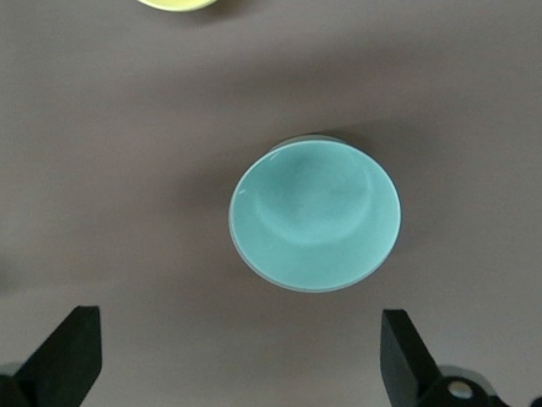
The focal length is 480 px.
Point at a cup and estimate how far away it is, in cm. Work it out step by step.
Position in the image: (314, 210)
Opposite edges: (258, 272), (371, 159)
Size in the image = √((371 - 258)² + (272 - 159)²) = 160 px
Actual size ≈ 11.9 cm
Distance = focal length × actual size / size in the image = 480 × 11.9 / 160 = 35.7 cm
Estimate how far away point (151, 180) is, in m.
0.38
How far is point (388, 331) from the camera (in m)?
0.14
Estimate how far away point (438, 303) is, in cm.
41.4
